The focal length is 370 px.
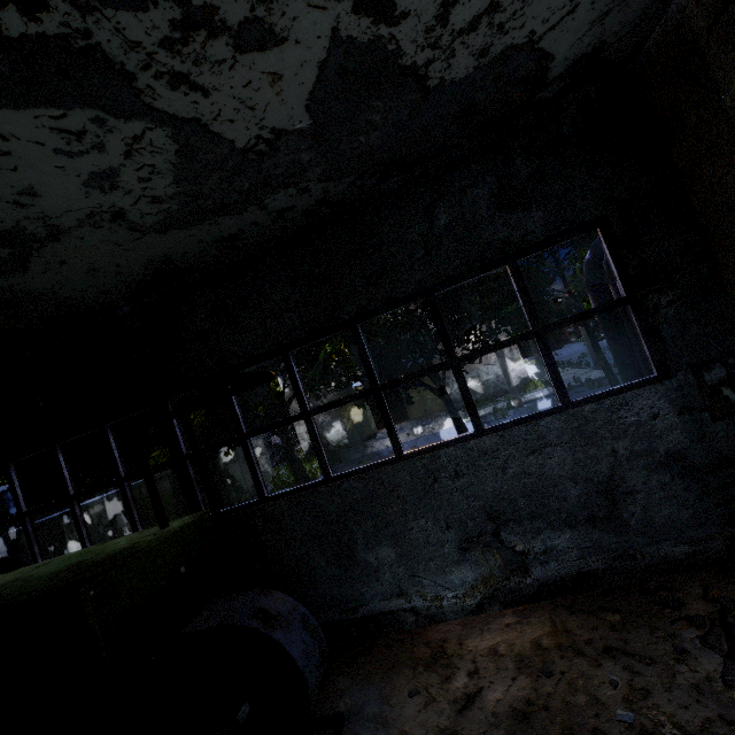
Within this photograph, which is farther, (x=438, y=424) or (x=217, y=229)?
(x=438, y=424)

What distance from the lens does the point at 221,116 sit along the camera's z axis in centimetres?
360

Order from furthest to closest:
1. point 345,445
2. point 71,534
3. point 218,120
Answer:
point 345,445 → point 71,534 → point 218,120

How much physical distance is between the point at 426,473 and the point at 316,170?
186 inches

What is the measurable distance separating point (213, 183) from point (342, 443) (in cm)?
2668

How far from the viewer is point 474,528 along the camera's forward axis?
5711 millimetres

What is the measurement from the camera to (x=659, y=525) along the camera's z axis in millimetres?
5180

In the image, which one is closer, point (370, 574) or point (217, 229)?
point (217, 229)

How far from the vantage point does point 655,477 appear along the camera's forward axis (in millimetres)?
5180

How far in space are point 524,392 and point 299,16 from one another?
24739mm

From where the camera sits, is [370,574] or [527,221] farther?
[370,574]

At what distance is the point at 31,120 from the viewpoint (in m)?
3.00

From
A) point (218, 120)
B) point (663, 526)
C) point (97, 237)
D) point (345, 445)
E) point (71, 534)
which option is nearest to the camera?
point (218, 120)

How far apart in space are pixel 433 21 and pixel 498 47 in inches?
40.8

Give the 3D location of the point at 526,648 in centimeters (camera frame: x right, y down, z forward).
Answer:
(209, 369, 482)

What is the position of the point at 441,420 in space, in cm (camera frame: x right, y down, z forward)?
(524, 378, 2598)

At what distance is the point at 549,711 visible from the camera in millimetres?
3943

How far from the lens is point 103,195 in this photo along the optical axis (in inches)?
160

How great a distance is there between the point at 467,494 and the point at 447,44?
566 centimetres

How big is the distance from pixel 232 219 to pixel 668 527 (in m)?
7.63

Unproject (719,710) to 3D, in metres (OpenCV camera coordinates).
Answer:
(3.27, 3.19, 3.42)

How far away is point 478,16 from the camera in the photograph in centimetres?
352

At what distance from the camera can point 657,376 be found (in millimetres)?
5180
